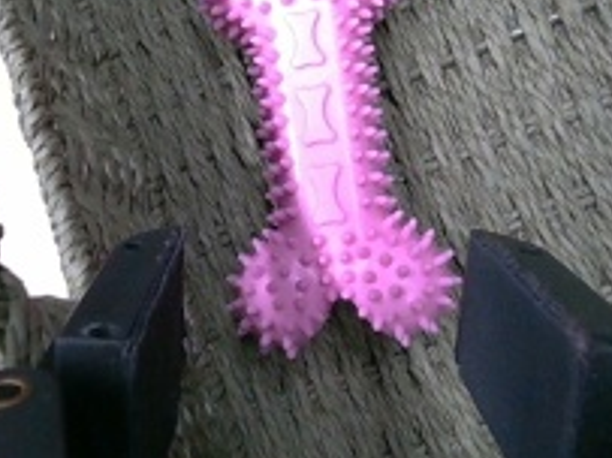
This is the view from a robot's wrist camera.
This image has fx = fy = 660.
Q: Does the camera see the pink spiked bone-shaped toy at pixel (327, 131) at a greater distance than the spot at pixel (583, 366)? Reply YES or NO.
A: YES
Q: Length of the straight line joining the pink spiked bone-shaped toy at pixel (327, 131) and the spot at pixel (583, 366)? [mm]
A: 105mm
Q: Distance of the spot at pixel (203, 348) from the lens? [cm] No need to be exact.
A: 19cm
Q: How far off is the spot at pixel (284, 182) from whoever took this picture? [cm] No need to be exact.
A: 17cm
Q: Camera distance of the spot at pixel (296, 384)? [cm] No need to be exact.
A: 19cm
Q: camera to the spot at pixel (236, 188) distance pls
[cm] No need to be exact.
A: 20cm
